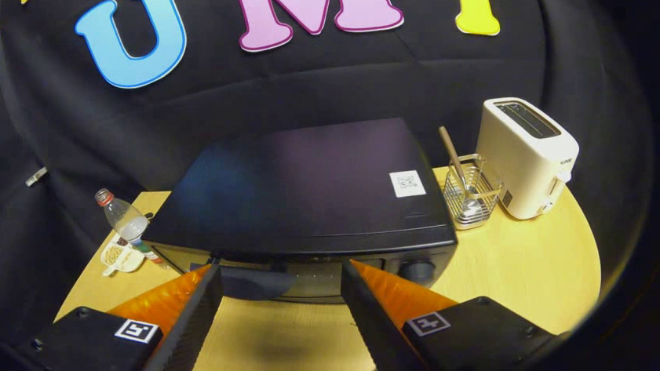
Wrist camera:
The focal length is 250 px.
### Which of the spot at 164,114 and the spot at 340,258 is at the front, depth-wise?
the spot at 340,258

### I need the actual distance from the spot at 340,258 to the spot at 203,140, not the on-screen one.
556 mm

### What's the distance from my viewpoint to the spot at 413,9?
385 mm

